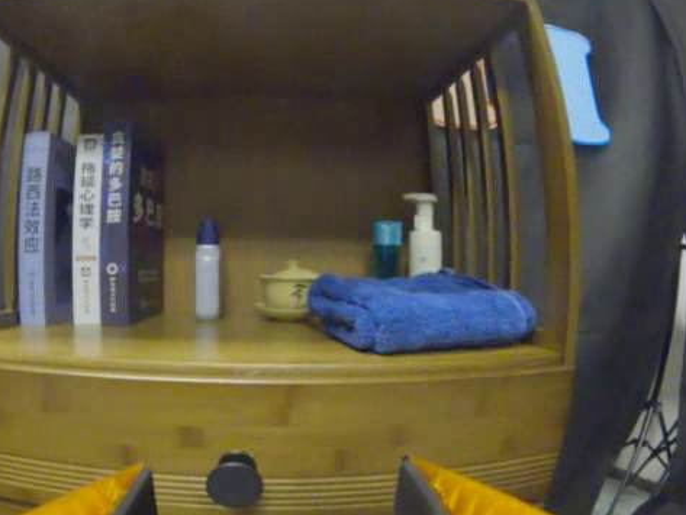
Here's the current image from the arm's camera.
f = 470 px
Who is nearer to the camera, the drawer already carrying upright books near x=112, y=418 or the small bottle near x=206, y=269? drawer already carrying upright books
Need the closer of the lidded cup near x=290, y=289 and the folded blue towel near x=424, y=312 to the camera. folded blue towel
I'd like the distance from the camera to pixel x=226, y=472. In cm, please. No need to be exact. 26
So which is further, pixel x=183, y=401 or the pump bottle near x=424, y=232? pump bottle near x=424, y=232
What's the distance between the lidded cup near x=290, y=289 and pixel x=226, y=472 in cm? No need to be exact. 32
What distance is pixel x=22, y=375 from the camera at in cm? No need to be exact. 27
